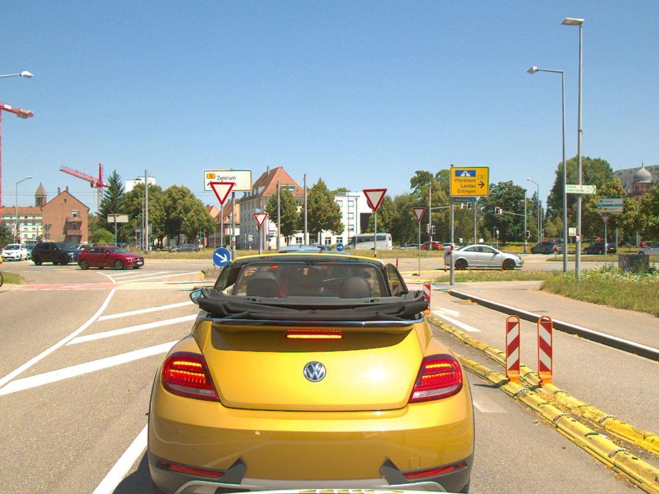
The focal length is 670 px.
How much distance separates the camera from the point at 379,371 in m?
3.31

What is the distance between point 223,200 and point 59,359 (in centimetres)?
1246

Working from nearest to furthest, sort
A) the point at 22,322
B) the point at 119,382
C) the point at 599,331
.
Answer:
the point at 119,382 < the point at 599,331 < the point at 22,322

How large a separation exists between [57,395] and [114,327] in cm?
588

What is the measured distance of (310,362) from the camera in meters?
3.32

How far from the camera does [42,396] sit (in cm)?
678

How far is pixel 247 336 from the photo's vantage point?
346cm

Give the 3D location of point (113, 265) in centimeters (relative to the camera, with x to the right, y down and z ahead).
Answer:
(-1341, 107, 4090)

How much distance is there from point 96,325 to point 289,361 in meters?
10.6

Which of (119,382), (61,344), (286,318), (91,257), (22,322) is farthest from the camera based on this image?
(91,257)

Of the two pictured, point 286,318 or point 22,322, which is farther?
point 22,322

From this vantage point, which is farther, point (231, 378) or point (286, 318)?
point (286, 318)

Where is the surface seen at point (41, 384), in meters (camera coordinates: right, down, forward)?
(-3.23, 1.47, 7.40)

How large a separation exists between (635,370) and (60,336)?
29.5 feet

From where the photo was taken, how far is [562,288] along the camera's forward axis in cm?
1947

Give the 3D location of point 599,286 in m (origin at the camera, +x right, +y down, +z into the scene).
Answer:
(7.01, 0.97, 17.40)

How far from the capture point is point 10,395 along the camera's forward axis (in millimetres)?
6836

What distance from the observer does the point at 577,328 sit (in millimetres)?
12209

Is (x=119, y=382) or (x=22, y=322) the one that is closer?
(x=119, y=382)

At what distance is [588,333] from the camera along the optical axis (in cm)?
1175

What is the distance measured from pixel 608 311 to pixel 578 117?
874cm

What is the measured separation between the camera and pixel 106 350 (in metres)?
9.67

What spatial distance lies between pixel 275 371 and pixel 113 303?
15783mm
